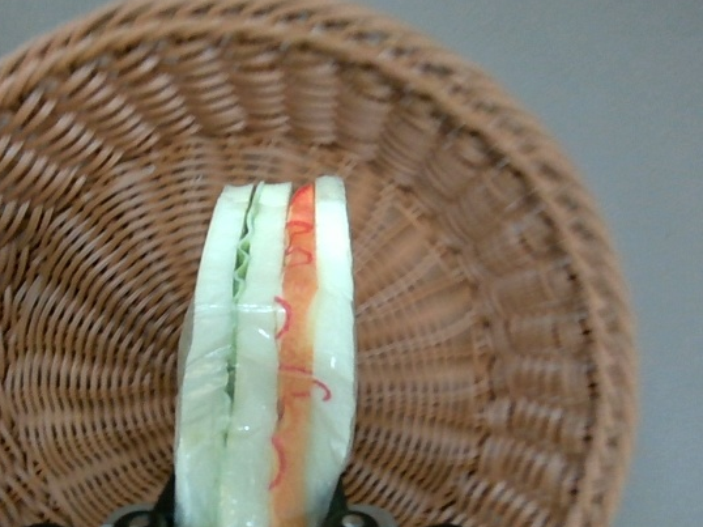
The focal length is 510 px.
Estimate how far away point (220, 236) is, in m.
0.15
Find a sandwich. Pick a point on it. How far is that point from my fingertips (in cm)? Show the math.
Where the fingertips would meet: at (261, 481), depth ≈ 16.3 cm
Sandwich: at (267, 429), depth ≈ 12.8 cm
Forward = object depth − fingertip depth = 12.8 − 16.3 = -3.5 cm
Right of the fingertips ≈ 0.4 cm
Down from the fingertips ≈ -2.5 cm
Distance = √(forward² + right² + down²) = √((-3.5)² + 0.4² + (-2.5)²) = 4.3 cm
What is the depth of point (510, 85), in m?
0.22
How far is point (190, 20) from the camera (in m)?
0.16
